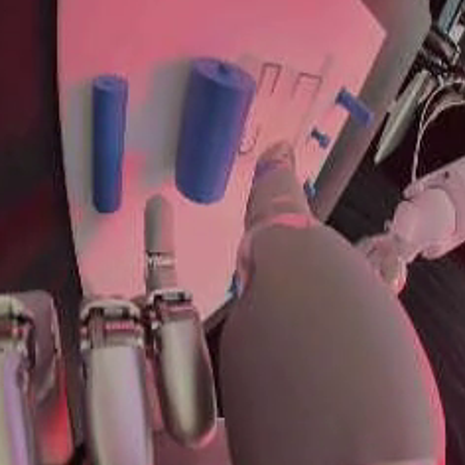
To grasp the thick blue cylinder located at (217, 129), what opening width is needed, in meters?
about 0.032 meters
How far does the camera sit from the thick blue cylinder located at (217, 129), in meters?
about 0.123 meters
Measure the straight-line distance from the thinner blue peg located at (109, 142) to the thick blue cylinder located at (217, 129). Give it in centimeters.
about 5.2 centimeters
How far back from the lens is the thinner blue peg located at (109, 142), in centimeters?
about 9.8 centimeters
